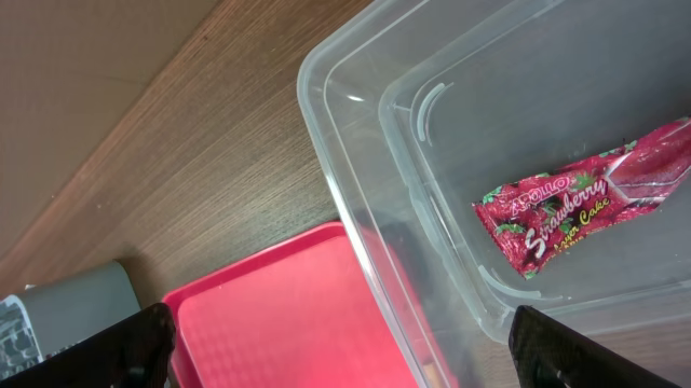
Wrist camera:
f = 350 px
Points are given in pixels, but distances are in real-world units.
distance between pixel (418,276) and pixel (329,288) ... 0.081m
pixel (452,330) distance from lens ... 0.243m
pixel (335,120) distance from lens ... 0.166m
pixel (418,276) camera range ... 0.247m
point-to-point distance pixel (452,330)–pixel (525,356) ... 0.168m
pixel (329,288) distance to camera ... 0.291m
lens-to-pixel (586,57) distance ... 0.190m
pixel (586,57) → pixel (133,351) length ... 0.240m
